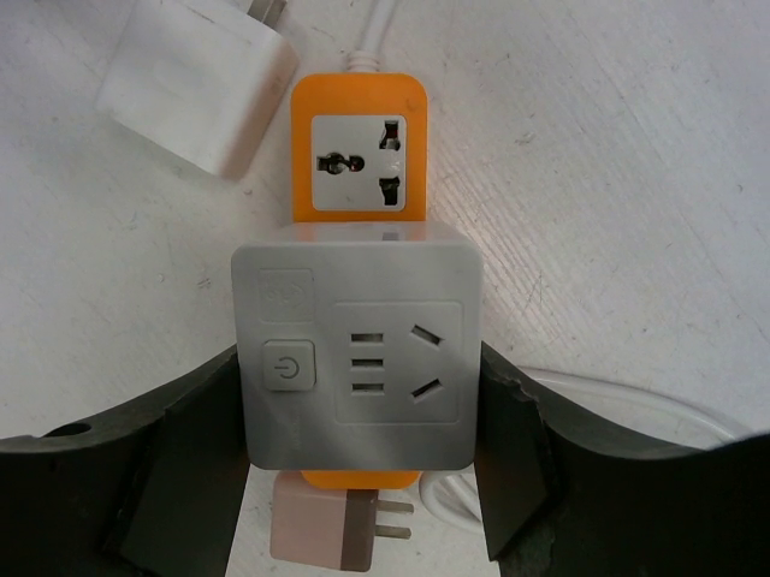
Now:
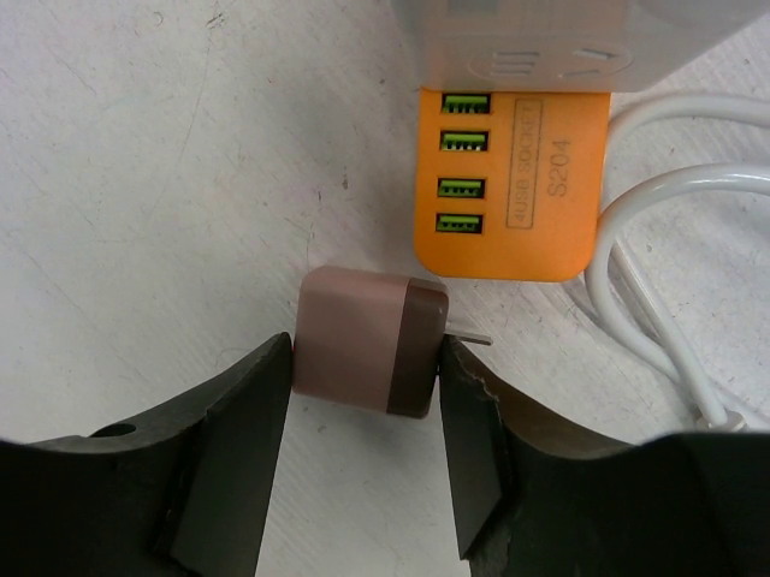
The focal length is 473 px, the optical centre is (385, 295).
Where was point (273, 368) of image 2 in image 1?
on the gripper
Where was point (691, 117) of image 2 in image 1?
[538, 370]
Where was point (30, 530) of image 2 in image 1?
on the gripper
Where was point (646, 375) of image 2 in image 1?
hidden
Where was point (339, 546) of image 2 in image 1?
out of view
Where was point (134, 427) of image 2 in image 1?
on the gripper
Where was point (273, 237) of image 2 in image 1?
hidden
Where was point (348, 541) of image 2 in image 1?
out of view
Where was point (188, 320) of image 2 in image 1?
hidden
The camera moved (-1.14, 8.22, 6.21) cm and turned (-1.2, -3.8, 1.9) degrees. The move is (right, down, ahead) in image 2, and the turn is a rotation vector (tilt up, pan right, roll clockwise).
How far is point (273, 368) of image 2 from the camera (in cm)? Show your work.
In image 1: it moves with the camera, so can't triangulate
Depth ~ 12.1 cm
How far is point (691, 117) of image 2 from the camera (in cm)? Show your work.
In image 1: (538, 370)
Lens distortion: small
Without the rotation = (538, 370) rotated by (1.2, 3.8, -1.9) degrees = (575, 356)
Disparity in y = 356 - 117 = 239 px
Pixels from centre = 356 - 295 = 61 px
Depth = (focal length * move down - pixels from centre * move ahead) / disparity = (473 * 8.22 - 61 * 6.21) / 239 = (3888.06 - 378.81) / 239 = 3509.25 / 239 = 14.7 cm
